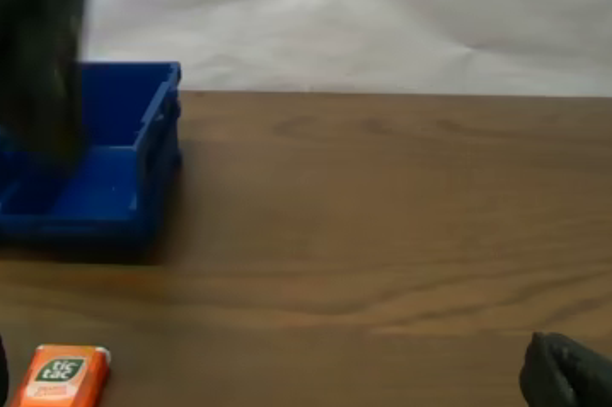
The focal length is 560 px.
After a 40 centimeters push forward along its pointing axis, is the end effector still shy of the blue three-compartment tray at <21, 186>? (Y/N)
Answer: N
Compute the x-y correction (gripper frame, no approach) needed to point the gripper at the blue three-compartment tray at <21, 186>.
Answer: 17.5 centimeters left, then 12.1 centimeters down
